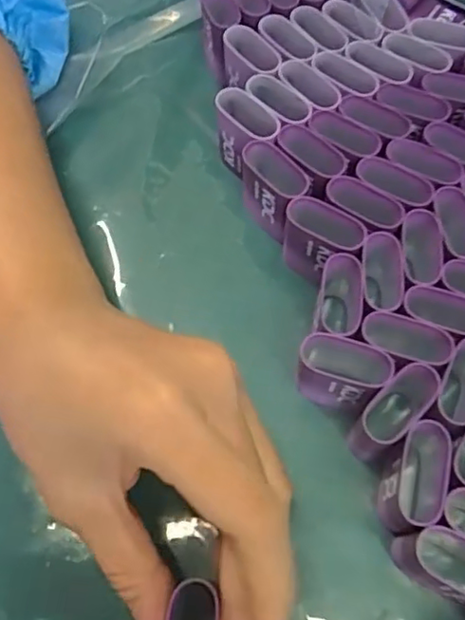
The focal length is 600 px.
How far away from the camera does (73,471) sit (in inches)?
7.55

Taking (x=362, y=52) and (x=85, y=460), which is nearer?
(x=85, y=460)

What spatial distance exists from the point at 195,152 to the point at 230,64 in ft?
0.156

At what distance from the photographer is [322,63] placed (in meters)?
0.276

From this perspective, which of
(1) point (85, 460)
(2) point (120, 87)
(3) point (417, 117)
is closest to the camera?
(1) point (85, 460)

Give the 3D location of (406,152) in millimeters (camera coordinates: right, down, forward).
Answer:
(76, -69, 254)

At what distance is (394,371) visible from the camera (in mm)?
218

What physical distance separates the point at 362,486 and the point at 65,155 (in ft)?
0.710

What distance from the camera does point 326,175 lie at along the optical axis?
25.3cm

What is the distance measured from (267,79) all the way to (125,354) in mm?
155

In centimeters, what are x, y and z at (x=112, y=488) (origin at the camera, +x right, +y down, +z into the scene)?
(-3.7, 5.5, 19.3)

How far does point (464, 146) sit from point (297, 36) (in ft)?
0.318

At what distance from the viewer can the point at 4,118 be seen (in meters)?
0.259

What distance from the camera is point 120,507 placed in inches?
7.75

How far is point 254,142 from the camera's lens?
10.18 inches

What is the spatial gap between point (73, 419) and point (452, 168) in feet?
0.599

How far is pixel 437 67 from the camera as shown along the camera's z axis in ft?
0.892

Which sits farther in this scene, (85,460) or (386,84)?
(386,84)

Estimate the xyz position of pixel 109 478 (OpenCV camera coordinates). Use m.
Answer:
(-0.037, 0.051, 0.191)

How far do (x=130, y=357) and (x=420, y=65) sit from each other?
0.196 m

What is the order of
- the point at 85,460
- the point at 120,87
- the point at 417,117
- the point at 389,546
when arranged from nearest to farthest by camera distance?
the point at 85,460, the point at 389,546, the point at 417,117, the point at 120,87

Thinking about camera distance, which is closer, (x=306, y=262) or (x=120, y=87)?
(x=306, y=262)

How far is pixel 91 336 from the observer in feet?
0.656
